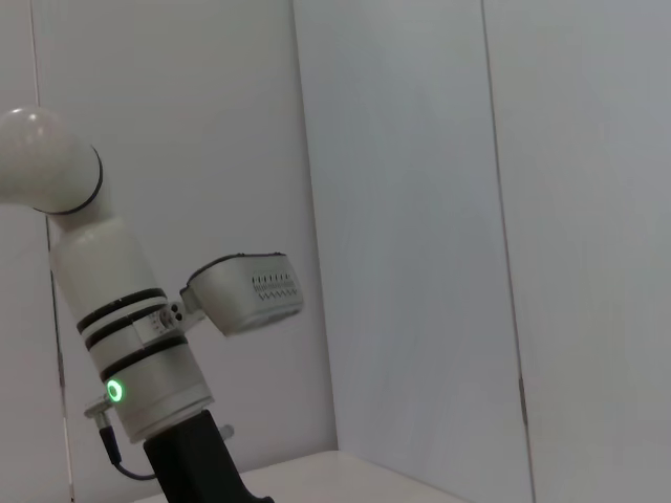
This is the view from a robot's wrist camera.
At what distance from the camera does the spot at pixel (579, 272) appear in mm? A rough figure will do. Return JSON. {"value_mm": 560}
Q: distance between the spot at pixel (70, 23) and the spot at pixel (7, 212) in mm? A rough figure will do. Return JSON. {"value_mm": 261}
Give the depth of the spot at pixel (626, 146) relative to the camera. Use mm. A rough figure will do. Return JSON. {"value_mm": 516}
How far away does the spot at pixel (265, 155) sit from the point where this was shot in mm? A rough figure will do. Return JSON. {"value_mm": 961}
